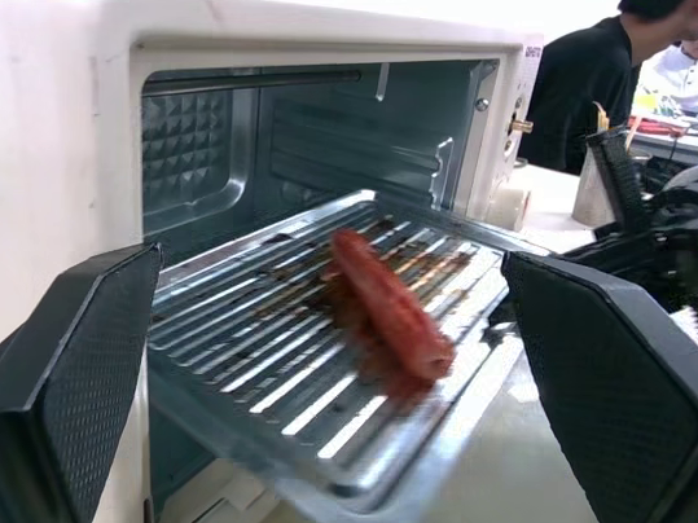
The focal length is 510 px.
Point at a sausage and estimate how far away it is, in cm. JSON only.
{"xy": [422, 350], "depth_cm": 22.6}
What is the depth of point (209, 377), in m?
0.220
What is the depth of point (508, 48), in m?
0.326
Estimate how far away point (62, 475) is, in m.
0.063
